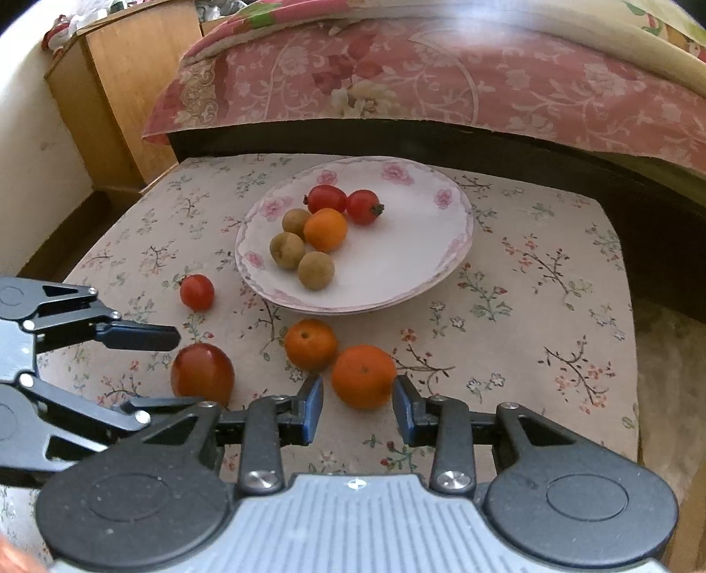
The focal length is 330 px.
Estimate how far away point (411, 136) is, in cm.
30.6
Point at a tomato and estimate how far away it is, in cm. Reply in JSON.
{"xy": [324, 195], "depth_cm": 26.5}
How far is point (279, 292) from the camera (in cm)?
21.8
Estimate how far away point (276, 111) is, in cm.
34.3
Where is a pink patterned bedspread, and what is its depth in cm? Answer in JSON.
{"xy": [481, 74], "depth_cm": 23.3}
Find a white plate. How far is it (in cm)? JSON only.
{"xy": [388, 261], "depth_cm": 24.4}
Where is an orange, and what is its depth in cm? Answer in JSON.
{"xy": [364, 373], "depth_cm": 17.2}
